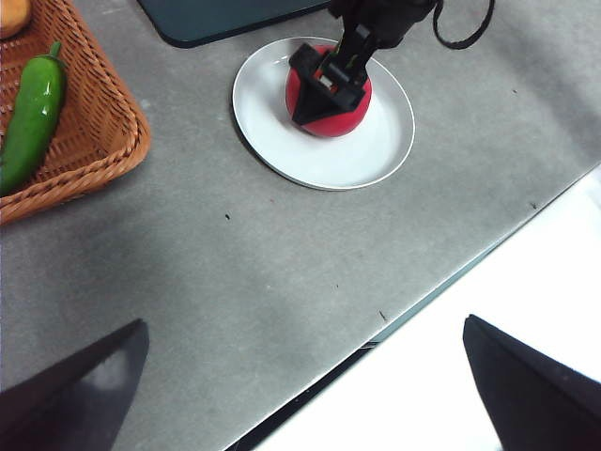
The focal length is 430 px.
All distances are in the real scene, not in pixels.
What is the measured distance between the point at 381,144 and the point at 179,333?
0.264 metres

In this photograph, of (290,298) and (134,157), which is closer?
(134,157)

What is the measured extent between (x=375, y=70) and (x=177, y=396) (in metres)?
0.370

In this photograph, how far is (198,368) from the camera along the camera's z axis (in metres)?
0.314

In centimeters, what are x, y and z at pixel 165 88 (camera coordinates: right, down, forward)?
(-13.6, -13.2, 41.1)

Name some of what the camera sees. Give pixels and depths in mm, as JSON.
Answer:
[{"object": "green pepper", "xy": [34, 113], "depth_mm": 329}, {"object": "plate", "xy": [319, 159], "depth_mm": 412}, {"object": "tomato", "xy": [352, 115], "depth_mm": 388}]

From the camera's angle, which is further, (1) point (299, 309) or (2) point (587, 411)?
(1) point (299, 309)

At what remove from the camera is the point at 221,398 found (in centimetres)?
31.0

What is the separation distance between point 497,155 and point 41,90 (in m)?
0.439

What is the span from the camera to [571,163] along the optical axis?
49.2cm

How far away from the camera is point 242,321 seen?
335mm

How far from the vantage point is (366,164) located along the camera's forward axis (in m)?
0.421

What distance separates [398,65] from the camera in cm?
49.6

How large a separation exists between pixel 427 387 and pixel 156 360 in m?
0.212

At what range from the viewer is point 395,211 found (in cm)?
41.0

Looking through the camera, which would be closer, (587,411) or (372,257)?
(587,411)

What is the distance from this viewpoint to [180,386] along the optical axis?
0.307m

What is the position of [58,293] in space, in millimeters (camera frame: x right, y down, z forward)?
(-182, 50, 315)
